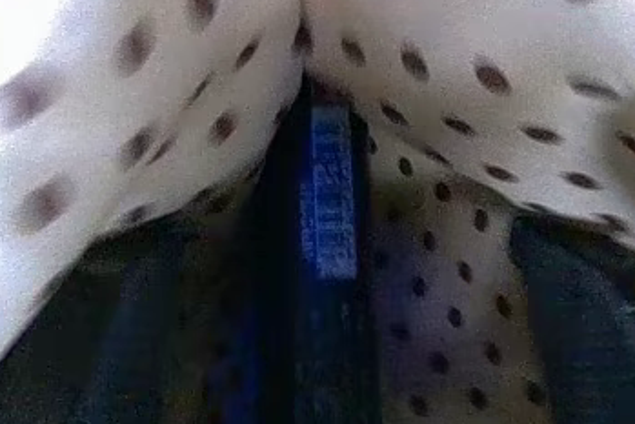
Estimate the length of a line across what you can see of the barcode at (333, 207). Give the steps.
Real size ~ 2.3 cm
Edges: (329, 106), (336, 277)
Size in the image = sqrt((336 - 329)**2 + (277 - 106)**2) = 171 px
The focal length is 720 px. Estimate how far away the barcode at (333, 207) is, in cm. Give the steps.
Distance = focal length * real size / size in the image = 720 * 2.3 / 171 = 9.7 cm
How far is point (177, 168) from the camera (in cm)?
7.9
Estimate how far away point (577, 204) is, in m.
0.079
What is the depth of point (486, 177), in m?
0.091
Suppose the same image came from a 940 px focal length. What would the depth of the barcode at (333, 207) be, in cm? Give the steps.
Distance = focal length * real size / size in the image = 940 * 2.3 / 171 = 12.6 cm
